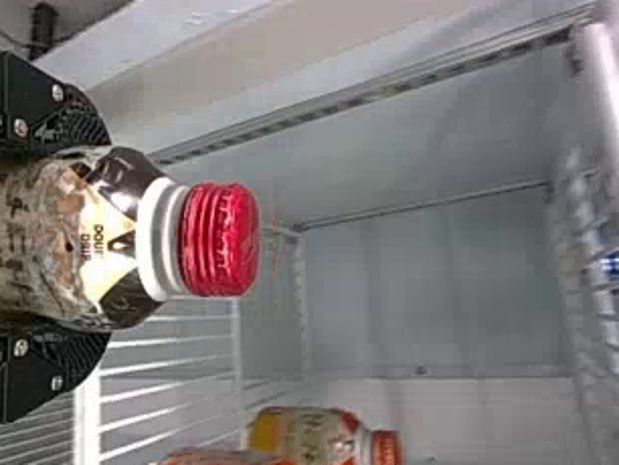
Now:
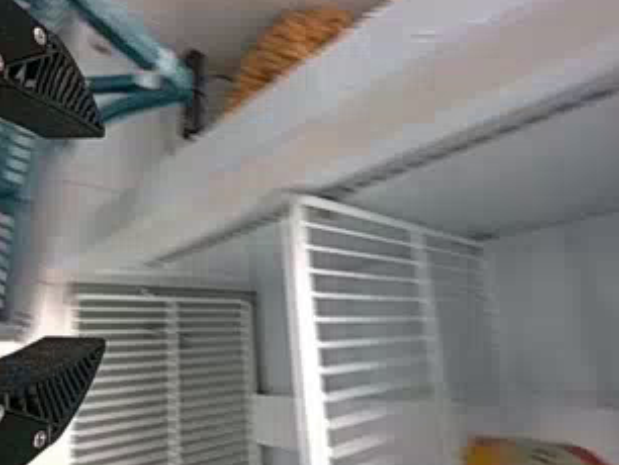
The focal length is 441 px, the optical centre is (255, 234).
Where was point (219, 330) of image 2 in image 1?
hidden
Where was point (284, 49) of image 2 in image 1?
hidden
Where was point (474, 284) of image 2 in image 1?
[288, 270]
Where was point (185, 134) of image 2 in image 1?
hidden
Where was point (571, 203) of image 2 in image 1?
[363, 201]
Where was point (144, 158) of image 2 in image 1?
out of view
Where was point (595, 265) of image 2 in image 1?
[382, 258]
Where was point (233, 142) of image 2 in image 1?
hidden
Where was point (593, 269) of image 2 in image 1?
[381, 261]
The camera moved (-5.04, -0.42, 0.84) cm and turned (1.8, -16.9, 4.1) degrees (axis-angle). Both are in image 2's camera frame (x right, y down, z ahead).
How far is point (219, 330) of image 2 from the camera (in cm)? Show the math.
Same point in image 1: hidden, so can't triangulate
Depth by eye: about 81.4 cm
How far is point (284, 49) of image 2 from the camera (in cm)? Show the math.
Same point in image 1: hidden, so can't triangulate
Depth by eye: about 105.3 cm
